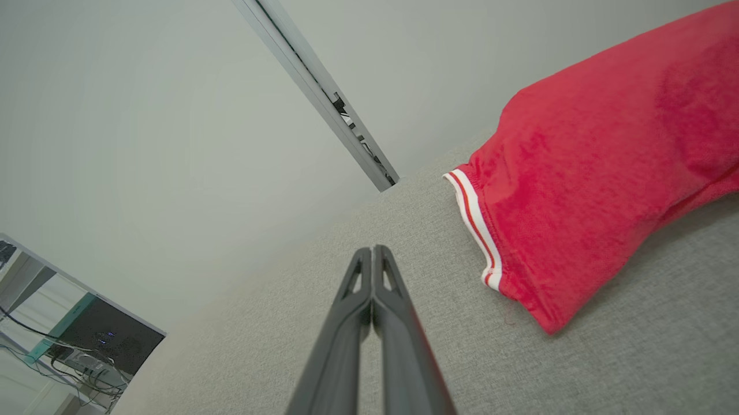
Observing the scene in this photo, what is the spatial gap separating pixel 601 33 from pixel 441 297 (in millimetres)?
720

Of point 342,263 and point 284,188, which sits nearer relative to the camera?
point 342,263

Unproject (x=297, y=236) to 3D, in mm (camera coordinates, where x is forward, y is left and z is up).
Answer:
(826, 209, -16)

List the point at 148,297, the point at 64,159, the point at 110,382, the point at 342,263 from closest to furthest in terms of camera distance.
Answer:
the point at 342,263 < the point at 64,159 < the point at 148,297 < the point at 110,382

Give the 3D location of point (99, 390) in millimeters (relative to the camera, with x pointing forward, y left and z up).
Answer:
(1302, 1296, -768)

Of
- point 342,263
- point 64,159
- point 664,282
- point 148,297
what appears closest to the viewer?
point 664,282

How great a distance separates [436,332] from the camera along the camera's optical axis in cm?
20.0

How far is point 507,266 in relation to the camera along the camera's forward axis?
183 millimetres

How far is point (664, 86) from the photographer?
0.153 metres

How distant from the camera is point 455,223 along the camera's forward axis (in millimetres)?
270

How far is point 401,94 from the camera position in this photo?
640 millimetres

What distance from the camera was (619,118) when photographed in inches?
6.47

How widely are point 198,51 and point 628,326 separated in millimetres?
784

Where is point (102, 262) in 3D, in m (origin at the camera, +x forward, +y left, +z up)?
(0.858, 0.829, -0.098)

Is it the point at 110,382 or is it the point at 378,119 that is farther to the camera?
the point at 110,382

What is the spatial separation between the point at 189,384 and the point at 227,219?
51.4 centimetres

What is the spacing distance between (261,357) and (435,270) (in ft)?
0.689

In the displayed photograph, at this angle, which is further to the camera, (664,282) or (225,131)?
(225,131)

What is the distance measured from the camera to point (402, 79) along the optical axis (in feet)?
2.043

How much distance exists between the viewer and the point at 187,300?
3.124ft

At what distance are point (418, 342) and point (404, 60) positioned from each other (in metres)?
0.667

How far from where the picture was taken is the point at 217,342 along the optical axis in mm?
401
